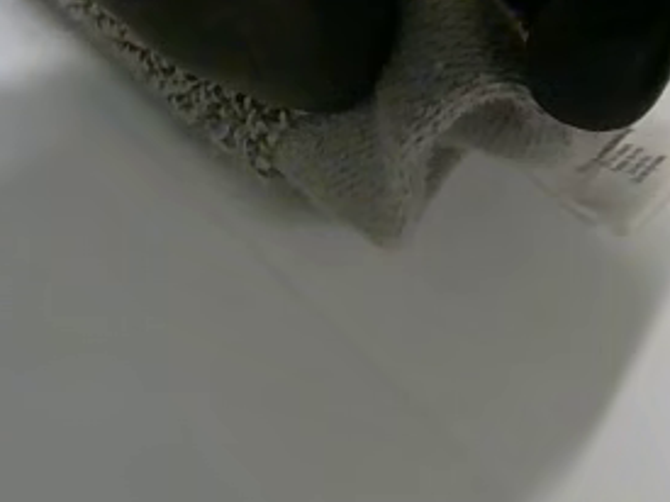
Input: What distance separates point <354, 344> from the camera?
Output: ~13.1 cm
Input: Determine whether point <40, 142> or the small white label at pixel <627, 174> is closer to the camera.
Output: point <40, 142>
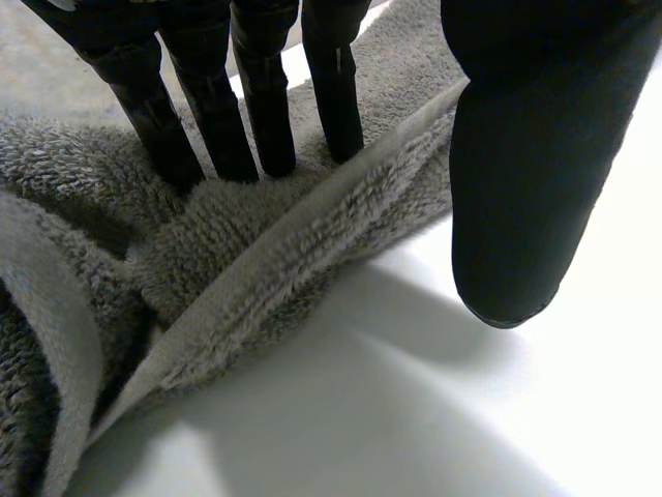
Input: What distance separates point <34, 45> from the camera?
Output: ~50.8 cm
